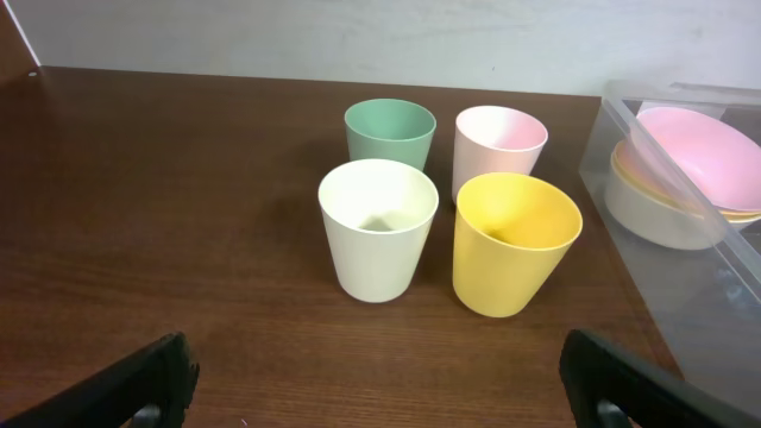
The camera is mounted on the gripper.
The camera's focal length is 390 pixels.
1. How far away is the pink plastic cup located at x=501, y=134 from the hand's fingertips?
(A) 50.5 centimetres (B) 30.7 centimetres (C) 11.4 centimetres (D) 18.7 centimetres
(B) 30.7 centimetres
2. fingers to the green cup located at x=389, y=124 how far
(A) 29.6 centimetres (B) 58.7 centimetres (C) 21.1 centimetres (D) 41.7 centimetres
(A) 29.6 centimetres
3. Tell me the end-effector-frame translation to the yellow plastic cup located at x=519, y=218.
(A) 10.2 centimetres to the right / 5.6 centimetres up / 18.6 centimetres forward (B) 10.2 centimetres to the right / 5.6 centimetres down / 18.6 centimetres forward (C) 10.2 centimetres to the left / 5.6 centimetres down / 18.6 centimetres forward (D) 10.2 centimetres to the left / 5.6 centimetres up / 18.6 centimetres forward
(B) 10.2 centimetres to the right / 5.6 centimetres down / 18.6 centimetres forward
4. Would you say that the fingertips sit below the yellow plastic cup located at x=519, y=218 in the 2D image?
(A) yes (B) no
(A) yes
